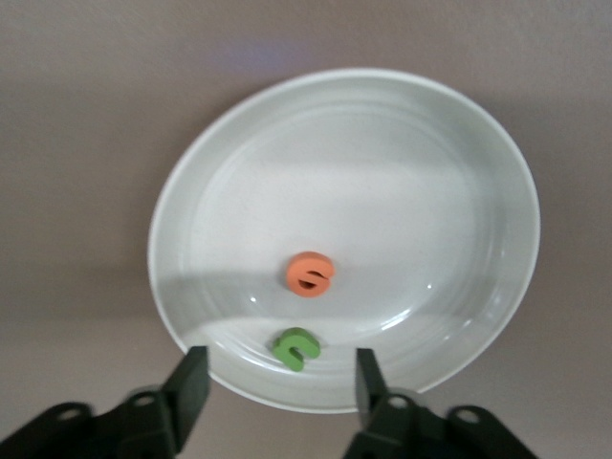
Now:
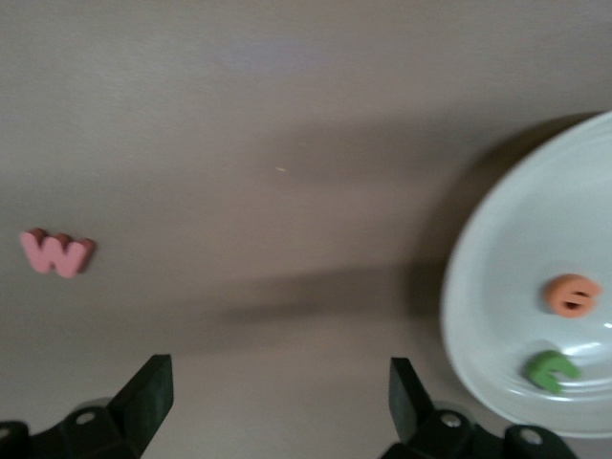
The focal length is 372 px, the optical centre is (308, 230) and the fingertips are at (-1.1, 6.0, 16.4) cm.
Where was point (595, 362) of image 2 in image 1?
[337, 342]
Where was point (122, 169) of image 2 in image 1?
out of view
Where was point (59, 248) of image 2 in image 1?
out of view
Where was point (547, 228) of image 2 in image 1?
[282, 199]
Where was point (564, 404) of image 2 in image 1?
[304, 381]
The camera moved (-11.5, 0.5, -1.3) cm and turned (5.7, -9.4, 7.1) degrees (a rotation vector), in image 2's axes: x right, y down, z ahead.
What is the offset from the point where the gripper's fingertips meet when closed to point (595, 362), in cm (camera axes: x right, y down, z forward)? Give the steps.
In image 1: (337, 342)
Lens distortion: small
Without the rotation = (337, 342) rotated by (-5.7, 9.4, -7.1) degrees = (419, 379)
Disparity in x = 419 - 595 = -176 px
Pixels from centre = 419 - 308 = 111 px
Depth = (focal length × move right - pixels from centre × move ahead) / disparity = (372 × (-11.5) - 111 × (-1.3)) / (-176) = (-4278 - (-144.3)) / (-176) = -4133.7 / (-176) = 23.5 cm
Right of the camera ≈ 18.4 cm
Down from the camera ≈ 8.5 cm
From the fingertips = (right, down, depth) - fingertips = (18.4, 8.5, 23.5) - (-1.1, 6.0, 16.4) = (19.5, 2.5, 7.1) cm
Between the fingers? no
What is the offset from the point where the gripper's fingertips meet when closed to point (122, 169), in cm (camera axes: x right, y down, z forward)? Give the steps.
In image 1: out of view, so can't triangulate
Estimated depth ≈ 20.2 cm
Right of the camera = (x - centre x) × depth / focal length = (122 - 308) × 20.2 / 372 = -10.1 cm
Down from the camera = (y - centre y) × depth / focal length = (169 - 230) × 20.2 / 372 = -3.3 cm
From the fingertips = (right, down, depth) - fingertips = (-10.1, -3.3, 20.2) - (-1.1, 6.0, 16.4) = (-9.0, -9.3, 3.8) cm
Between the fingers? no
